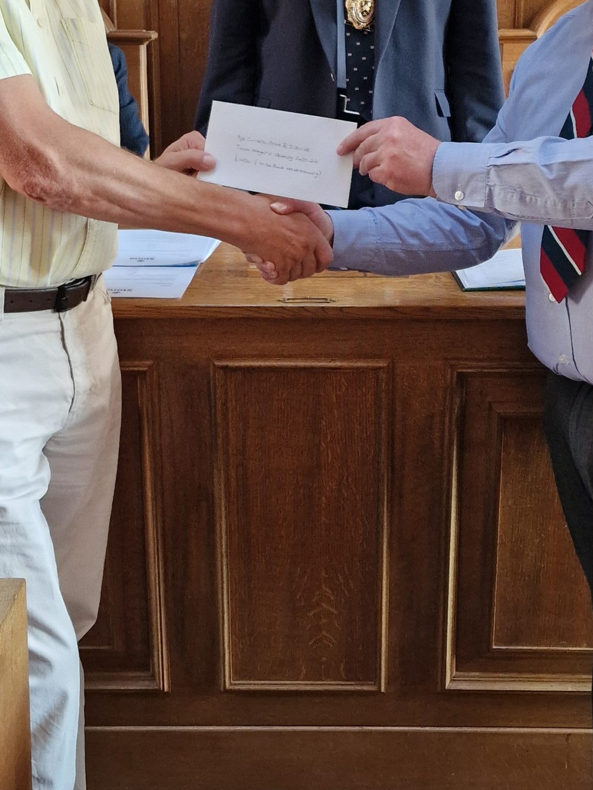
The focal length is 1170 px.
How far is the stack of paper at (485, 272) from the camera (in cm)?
215.6
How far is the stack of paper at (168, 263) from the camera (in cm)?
226.4
